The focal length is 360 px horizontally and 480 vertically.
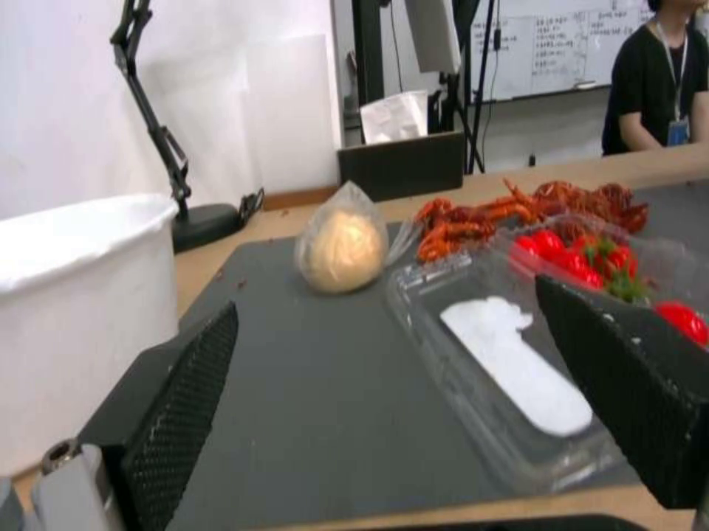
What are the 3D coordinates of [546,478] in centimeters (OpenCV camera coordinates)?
(9.3, 7.6, 17.2)

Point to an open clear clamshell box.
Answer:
(509, 369)

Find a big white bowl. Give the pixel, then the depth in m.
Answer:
[74,296], 0.210 m

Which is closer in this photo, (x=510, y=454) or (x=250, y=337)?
(x=510, y=454)

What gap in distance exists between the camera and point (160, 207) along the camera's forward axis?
33.0cm

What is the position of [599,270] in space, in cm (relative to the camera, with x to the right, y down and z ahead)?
(18.7, 0.0, 27.1)

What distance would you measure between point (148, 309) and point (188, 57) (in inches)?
22.99

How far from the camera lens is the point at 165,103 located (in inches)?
28.53

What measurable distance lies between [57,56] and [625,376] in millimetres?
947

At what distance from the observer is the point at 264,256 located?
49.4 centimetres

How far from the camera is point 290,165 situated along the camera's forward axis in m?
0.72

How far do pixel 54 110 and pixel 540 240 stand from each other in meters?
0.90

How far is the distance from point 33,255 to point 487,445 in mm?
423

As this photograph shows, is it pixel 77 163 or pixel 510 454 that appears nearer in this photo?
pixel 510 454

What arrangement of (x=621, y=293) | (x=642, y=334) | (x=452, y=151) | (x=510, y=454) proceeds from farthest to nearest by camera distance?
1. (x=452, y=151)
2. (x=621, y=293)
3. (x=510, y=454)
4. (x=642, y=334)

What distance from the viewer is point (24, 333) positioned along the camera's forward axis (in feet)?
0.65

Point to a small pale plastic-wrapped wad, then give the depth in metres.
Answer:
(343, 248), 0.349 metres

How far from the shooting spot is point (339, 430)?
218mm

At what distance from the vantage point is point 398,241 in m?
0.42

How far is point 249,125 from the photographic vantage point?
0.73m
